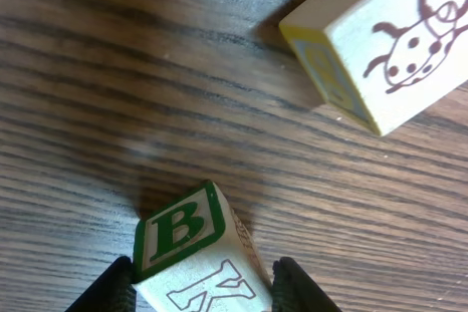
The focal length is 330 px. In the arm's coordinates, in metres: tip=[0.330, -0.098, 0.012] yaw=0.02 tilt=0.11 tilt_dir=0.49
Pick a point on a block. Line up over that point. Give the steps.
Block: at (394, 38)
Where the gripper would land: (196, 275)
Error right in the picture ~ 0.037 m
Error up in the picture ~ 0.065 m
Picture right, in the arm's axes = (cos(yaw), sin(yaw)) = (cos(0.02), sin(0.02)) = (1.000, 0.020)
Picture up, in the arm's axes = (-sin(yaw), cos(yaw)) = (-0.020, 1.000)
Move = error right * picture right + error up * picture up = 0.037 * (1.000, 0.020) + 0.065 * (-0.020, 1.000) = (0.036, 0.066) m
Target = tip + move = (0.330, -0.098) + (0.036, 0.066) = (0.366, -0.032) m
Distance to move = sqrt(0.036**2 + 0.066**2) = 0.075 m
Already lined up (within 0.02 m)? 0.075 >= 0.02, so no
